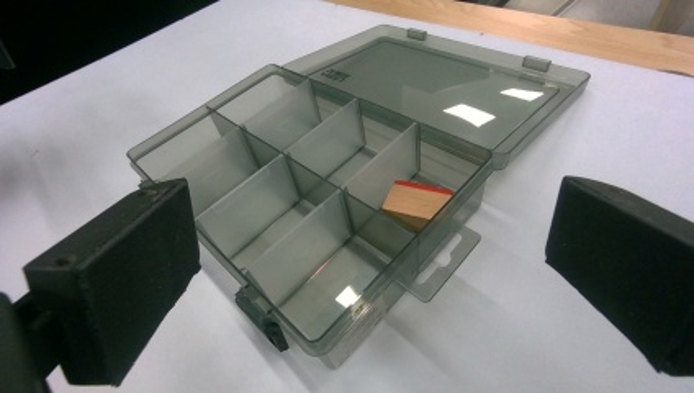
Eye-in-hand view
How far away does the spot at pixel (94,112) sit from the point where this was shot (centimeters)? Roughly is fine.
roughly 37 cm
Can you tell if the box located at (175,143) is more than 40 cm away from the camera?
no
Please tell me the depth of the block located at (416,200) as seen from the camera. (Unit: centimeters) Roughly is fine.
roughly 20 cm
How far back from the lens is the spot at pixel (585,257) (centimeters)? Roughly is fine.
roughly 7 cm
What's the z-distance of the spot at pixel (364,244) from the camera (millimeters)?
roughly 206 mm
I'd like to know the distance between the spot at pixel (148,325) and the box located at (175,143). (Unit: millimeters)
roughly 219 mm
